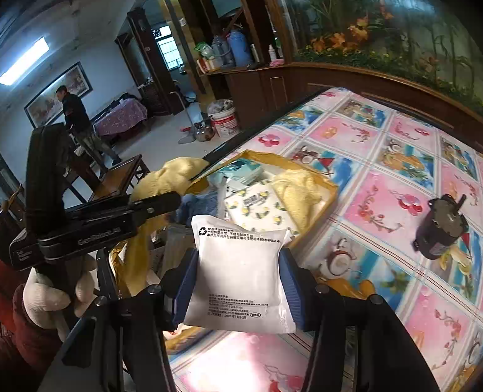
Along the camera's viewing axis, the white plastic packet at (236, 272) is 4.5 inches out.
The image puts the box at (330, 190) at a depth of 8.8 inches.
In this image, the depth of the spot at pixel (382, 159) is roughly 11.0 inches.
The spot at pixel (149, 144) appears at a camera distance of 104.7 inches.
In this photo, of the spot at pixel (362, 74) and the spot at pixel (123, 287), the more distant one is the spot at pixel (362, 74).
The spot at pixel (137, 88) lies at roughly 147.4 inches from the camera.
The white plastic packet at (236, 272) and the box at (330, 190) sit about 6.6 inches from each other.
